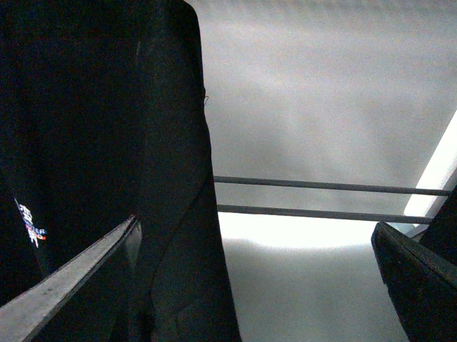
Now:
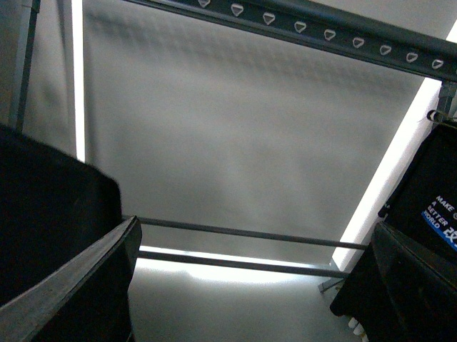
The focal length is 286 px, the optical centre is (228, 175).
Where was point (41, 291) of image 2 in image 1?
on the gripper
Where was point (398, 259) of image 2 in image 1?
on the gripper
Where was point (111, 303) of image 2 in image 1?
on the gripper
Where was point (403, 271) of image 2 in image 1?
on the gripper
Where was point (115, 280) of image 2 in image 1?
on the gripper
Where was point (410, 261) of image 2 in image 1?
on the gripper
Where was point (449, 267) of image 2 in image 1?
on the gripper
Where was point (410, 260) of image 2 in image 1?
on the gripper
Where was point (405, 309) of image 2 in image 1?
on the gripper
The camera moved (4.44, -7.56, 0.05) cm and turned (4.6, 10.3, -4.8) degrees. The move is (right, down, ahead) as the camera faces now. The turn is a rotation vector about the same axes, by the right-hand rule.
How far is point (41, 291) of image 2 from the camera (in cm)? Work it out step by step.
Match in image 1: it moves with the camera, so can't triangulate
Estimated depth ≈ 6.5 cm
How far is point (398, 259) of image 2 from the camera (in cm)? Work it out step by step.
Match in image 1: it moves with the camera, so can't triangulate
Estimated depth ≈ 8.6 cm
